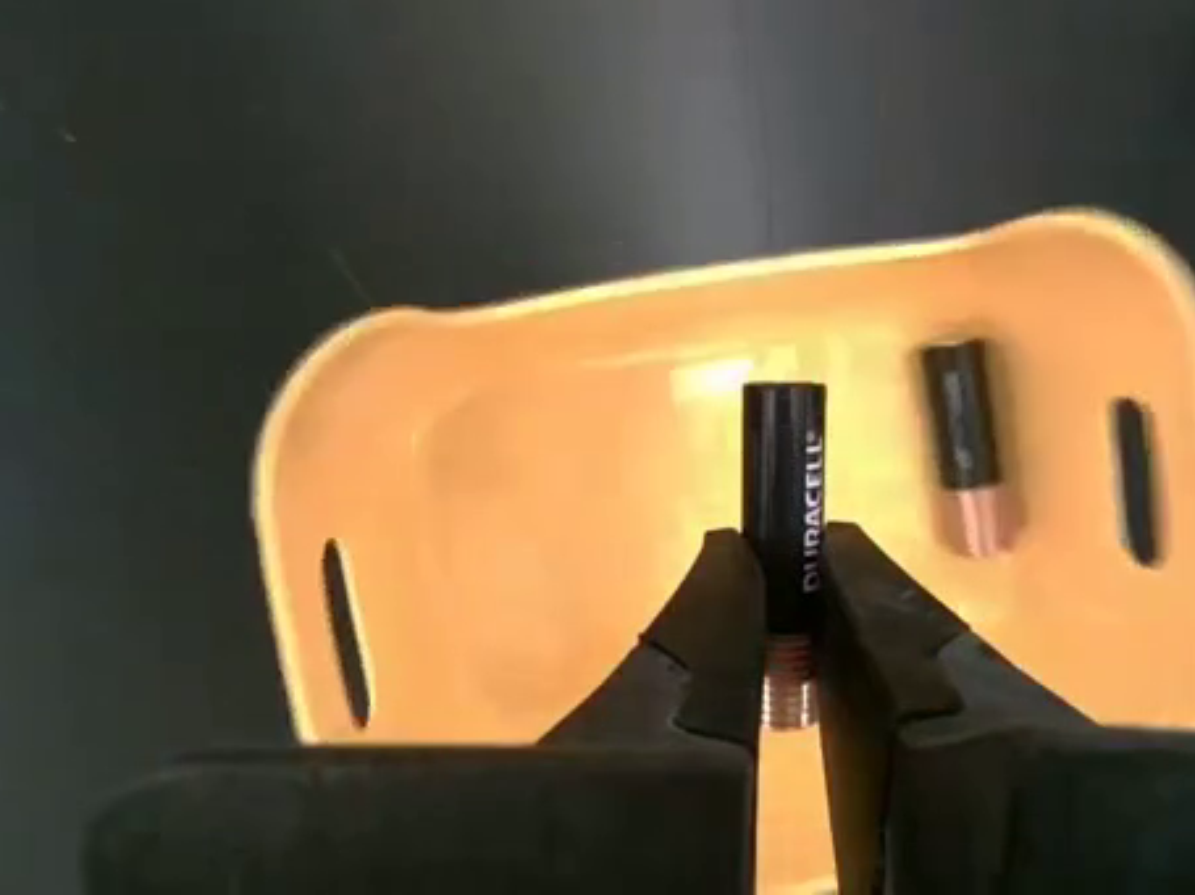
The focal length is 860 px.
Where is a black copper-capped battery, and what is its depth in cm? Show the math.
Position in the image: (783, 408)
Edge pixels: (782, 384), (782, 728)
Apparent span = 728 - 384 = 344 px
Actual span ≈ 3.7 cm
Distance from the camera = focal length * actual span / apparent span = 860 * 3.7 / 344 = 9.2 cm
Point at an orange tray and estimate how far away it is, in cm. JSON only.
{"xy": [497, 450], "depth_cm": 18.3}
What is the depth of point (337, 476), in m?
0.153
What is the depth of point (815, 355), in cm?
18.9
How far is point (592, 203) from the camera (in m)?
0.185
